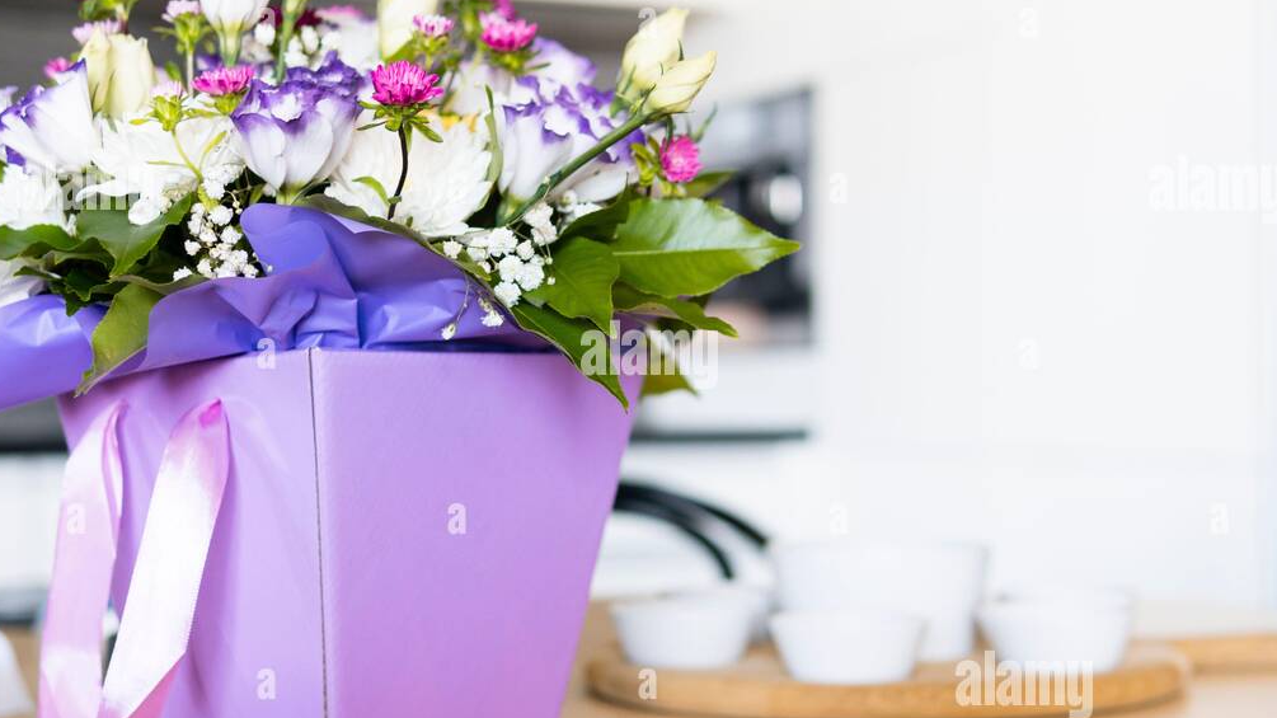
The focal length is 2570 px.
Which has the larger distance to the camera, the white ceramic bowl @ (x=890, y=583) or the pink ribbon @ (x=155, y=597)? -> the white ceramic bowl
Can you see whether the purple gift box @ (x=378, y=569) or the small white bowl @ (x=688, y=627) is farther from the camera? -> the small white bowl
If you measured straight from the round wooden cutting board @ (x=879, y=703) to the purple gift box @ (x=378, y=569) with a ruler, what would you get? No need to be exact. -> about 1 ft
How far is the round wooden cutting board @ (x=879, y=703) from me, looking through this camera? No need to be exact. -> about 4 ft
